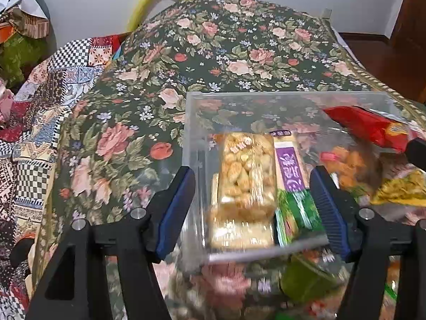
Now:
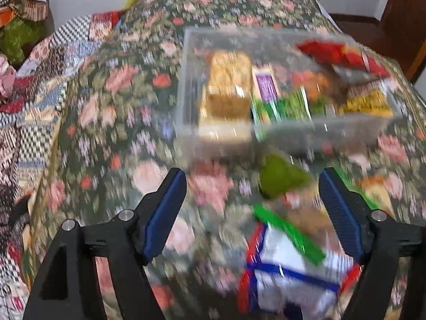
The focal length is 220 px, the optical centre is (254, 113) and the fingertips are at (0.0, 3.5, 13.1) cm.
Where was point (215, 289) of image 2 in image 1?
out of view
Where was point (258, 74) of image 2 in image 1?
[279, 147]
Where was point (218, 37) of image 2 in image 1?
[228, 97]
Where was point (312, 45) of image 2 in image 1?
[343, 112]
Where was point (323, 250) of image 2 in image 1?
out of view
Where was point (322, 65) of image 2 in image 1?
[356, 138]
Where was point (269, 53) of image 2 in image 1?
[290, 113]
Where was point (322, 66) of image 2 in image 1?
[356, 139]
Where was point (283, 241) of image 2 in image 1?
out of view
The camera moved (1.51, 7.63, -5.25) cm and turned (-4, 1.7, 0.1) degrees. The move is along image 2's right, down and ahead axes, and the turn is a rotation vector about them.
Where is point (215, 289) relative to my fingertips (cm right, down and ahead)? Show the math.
Same point in image 1: out of view, so can't triangulate
Depth by eye ~ 15.1 cm
Right of the camera ~ -3.6 cm
Down from the camera ~ 15.9 cm
From the fingertips = (right, down, depth) - fingertips = (-3.6, 15.9, 15.1) - (0.0, 3.5, 13.1) = (-3.6, 12.4, 2.0) cm
Between the fingers? no
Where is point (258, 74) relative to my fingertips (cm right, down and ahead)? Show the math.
Same point in image 1: (279, 147)
Lens distortion: small
With the camera's turn undone = (279, 147) rotated by (4, -1.7, -0.1) degrees = (272, 131)
Parallax in y = 131 - 74 = 57 px
Pixels from centre = 131 - 113 = 18 px
Depth = (focal length * move down - pixels from centre * move ahead) / parallax = (220 * 7.63 - 18 * (-5.25)) / 57 = (1678.6 - (-94.5)) / 57 = 1773.1 / 57 = 31.1 cm
Right of the camera = (x - centre x) * depth / focal length = (258 - 254) * 31.1 / 220 = 0.6 cm
Down from the camera = (y - centre y) * depth / focal length = (74 - 113) * 31.1 / 220 = -5.5 cm
From the fingertips = (right, down, depth) - fingertips = (0.6, -5.5, 31.1) - (0.0, 3.5, 13.1) = (0.6, -9.0, 18.0) cm
Between the fingers? no
